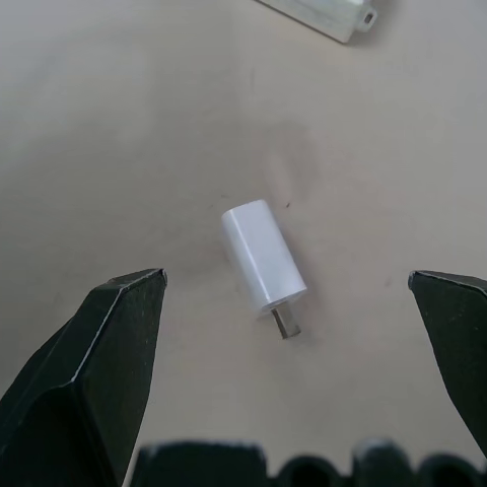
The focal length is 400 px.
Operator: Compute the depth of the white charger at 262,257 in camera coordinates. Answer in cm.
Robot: That's 17cm.
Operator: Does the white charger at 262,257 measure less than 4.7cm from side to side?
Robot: Yes.
